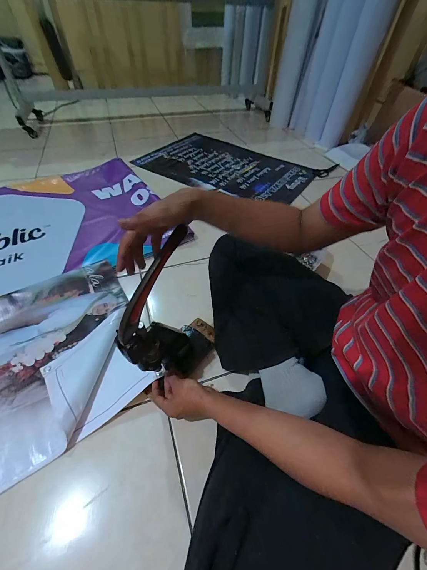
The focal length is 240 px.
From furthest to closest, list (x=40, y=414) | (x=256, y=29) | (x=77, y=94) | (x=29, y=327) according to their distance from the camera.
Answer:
(x=77, y=94) → (x=256, y=29) → (x=29, y=327) → (x=40, y=414)

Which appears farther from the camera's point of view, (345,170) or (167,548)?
(345,170)

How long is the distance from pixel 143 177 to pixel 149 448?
44.45 inches

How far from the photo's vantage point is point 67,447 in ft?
1.524

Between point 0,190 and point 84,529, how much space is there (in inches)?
52.80

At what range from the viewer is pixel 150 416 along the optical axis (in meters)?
0.507

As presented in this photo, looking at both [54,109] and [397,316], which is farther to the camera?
[54,109]

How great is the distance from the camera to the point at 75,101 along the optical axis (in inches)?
72.23

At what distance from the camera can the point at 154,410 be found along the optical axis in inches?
20.21

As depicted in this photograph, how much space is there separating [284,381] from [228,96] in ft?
7.255

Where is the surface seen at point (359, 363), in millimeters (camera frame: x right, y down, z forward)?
(213, 115, 345)

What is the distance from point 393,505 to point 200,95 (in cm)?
230.8

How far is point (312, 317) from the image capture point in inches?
19.89

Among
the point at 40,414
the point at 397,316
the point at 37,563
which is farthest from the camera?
the point at 40,414

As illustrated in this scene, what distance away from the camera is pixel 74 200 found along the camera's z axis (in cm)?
107.4

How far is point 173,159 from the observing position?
1.322 m

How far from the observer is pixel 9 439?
0.471 meters

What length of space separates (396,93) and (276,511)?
1.929 metres

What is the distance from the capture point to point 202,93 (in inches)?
71.67

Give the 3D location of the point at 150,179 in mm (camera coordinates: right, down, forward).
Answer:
(-315, -524, 1180)

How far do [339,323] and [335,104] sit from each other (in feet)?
5.256

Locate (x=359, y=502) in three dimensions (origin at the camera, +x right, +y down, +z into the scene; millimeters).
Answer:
(164, 244, 266)
